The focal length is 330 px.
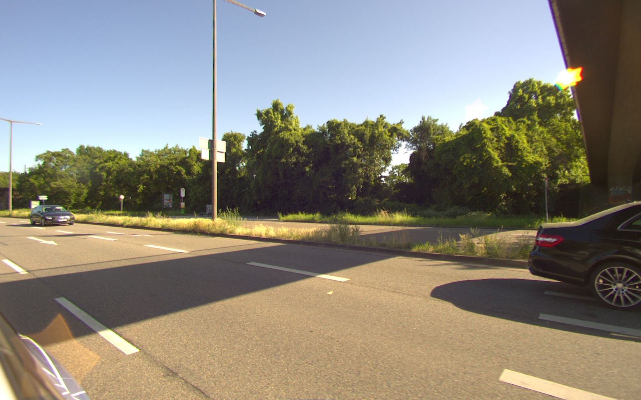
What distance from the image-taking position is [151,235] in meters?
15.1

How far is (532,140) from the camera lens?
98.8ft

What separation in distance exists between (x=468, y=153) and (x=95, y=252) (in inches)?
1009

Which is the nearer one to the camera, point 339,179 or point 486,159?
point 486,159

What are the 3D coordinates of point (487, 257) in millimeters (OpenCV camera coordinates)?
(4044, 1341, 7830)

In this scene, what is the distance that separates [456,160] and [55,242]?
25905 millimetres

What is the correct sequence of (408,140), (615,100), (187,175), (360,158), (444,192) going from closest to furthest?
1. (615,100)
2. (444,192)
3. (360,158)
4. (408,140)
5. (187,175)

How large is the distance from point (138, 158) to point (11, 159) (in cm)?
1865

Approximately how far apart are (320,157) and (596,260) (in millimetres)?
33299

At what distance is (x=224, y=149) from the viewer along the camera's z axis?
57.0 ft

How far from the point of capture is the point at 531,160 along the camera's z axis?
25350 mm

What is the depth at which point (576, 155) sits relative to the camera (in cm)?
4332

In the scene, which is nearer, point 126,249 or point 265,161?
point 126,249

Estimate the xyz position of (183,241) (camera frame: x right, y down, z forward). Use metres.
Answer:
(-4.99, 1.57, 12.59)

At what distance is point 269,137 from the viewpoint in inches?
1626

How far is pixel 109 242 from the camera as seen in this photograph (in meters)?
12.8

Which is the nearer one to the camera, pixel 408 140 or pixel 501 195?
pixel 501 195

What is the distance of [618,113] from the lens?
14.8 m

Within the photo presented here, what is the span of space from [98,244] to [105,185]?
66.9 metres

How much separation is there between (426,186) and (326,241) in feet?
87.9

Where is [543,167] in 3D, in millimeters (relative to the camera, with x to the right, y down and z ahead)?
(17133, -2317, 25000)

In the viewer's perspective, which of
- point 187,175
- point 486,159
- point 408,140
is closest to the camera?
point 486,159

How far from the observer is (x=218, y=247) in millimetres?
10717
